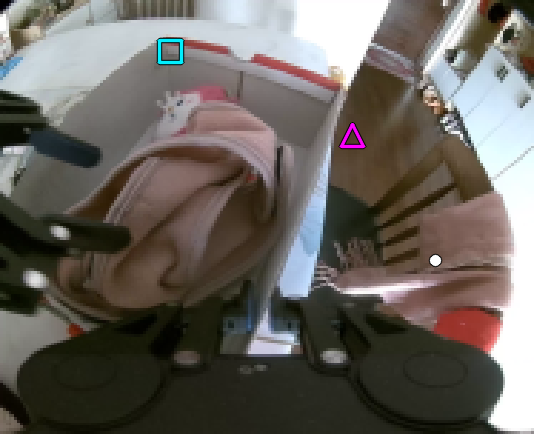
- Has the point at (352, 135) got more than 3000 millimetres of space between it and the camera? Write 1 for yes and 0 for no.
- 0
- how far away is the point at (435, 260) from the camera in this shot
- 401 millimetres
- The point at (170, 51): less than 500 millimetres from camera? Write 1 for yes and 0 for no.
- 1
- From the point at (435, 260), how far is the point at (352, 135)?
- 1185 millimetres
